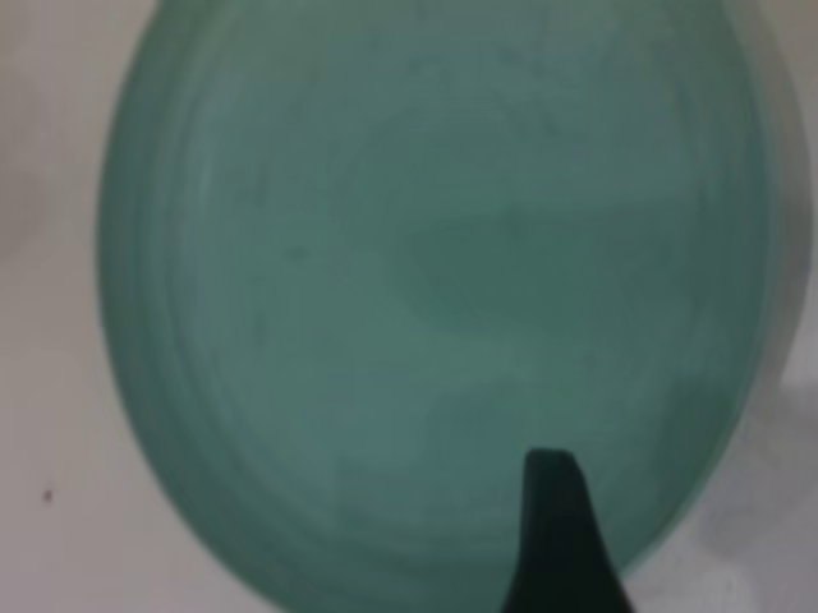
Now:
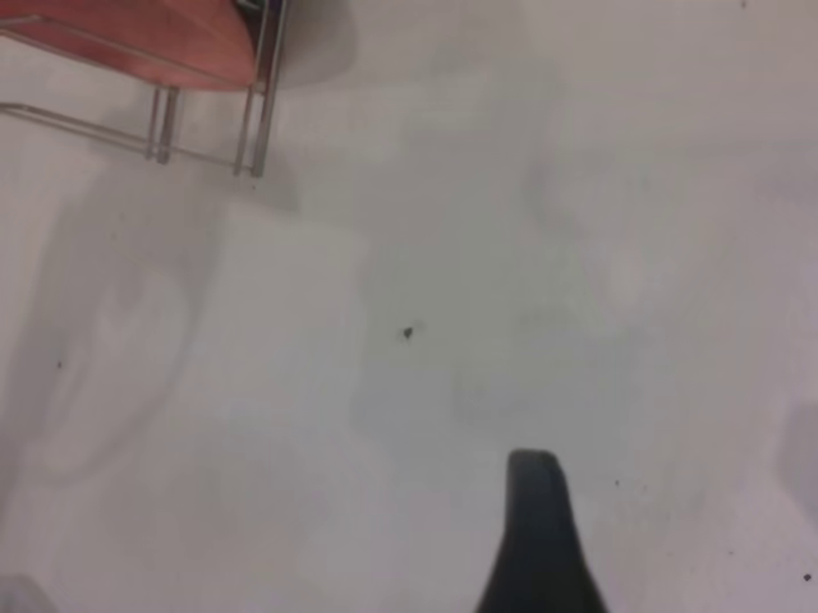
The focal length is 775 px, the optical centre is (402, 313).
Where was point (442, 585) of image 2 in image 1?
out of view
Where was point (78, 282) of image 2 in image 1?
out of view
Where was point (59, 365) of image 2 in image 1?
out of view
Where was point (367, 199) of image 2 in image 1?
out of view
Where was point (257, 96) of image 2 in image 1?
out of view
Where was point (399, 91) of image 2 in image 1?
out of view
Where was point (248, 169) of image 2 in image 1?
out of view
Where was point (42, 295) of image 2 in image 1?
out of view
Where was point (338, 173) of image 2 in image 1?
out of view
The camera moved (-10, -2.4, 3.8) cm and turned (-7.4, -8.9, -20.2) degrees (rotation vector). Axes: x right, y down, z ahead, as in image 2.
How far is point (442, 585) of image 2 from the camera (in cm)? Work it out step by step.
Same point in image 1: out of view, so can't triangulate
Depth ≈ 27.8 cm
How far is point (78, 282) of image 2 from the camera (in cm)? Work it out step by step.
Same point in image 1: out of view, so can't triangulate
Depth ≈ 45.5 cm
